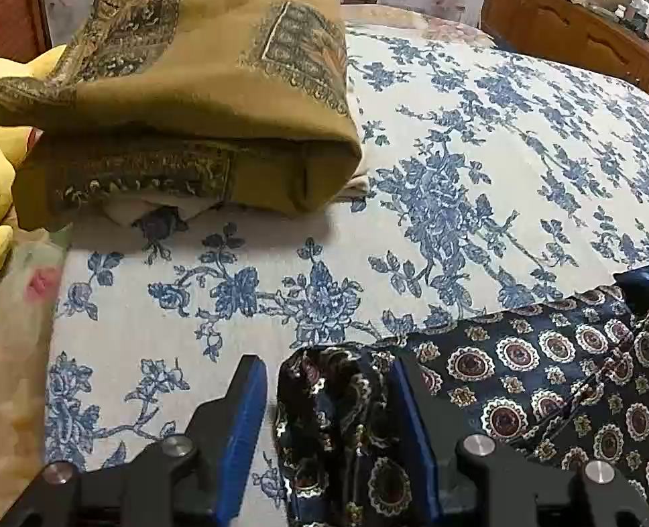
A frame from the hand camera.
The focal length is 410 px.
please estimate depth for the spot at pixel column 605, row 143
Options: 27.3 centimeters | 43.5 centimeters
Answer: 27.3 centimeters
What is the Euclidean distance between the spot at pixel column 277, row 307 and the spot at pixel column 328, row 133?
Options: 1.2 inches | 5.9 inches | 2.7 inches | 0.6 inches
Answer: 2.7 inches
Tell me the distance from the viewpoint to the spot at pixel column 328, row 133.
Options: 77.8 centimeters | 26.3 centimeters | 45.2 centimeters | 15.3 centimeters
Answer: 15.3 centimeters
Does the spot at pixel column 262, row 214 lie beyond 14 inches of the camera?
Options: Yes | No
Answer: No
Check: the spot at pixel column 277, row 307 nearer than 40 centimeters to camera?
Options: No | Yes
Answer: Yes
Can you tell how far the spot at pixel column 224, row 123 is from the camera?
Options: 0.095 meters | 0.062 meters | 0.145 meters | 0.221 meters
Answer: 0.145 meters
